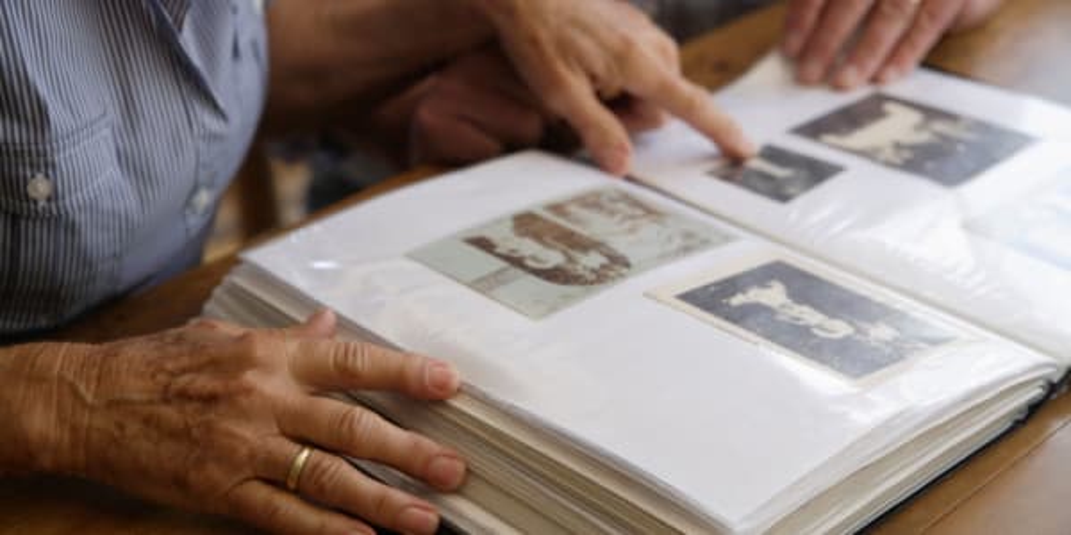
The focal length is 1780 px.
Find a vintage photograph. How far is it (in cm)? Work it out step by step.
Location: (566, 248)
Edge pixels: (409, 255), (723, 234)
Size in pixels = sqrt((723 - 409)**2 + (255 - 234)**2) = 315 px
Actual size ~ 14.0 cm
Distance = focal length * actual size / size in pixels = 1780 * 14.0 / 315 = 79.1 cm
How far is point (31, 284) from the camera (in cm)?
82.1
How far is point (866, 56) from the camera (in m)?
1.002
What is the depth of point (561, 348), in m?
0.712
